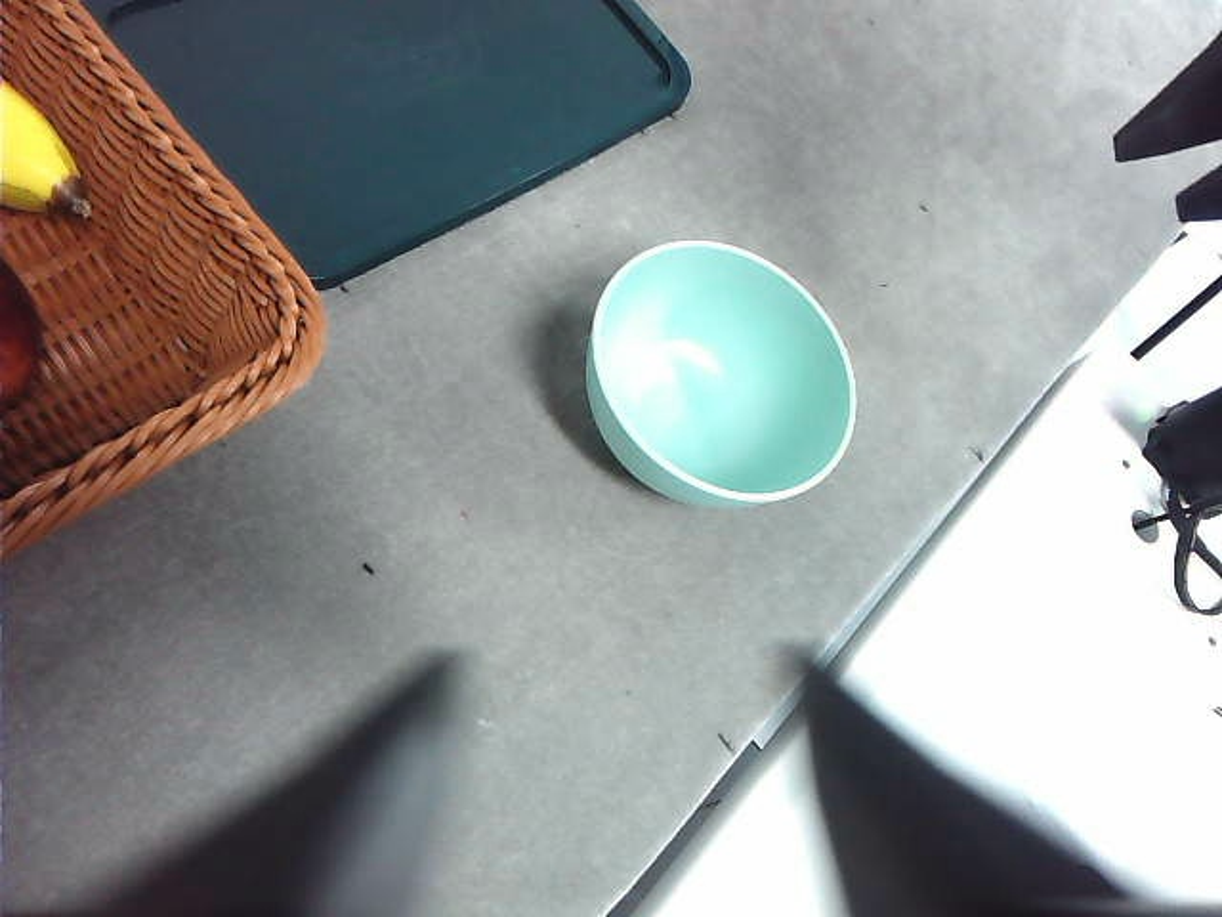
Measured from the camera, the teal bowl is 41.9 centimeters away.
The camera is separated from the wicker basket by 32.2 centimeters.
To grasp the teal bowl, the gripper must open about 11.7 centimeters.
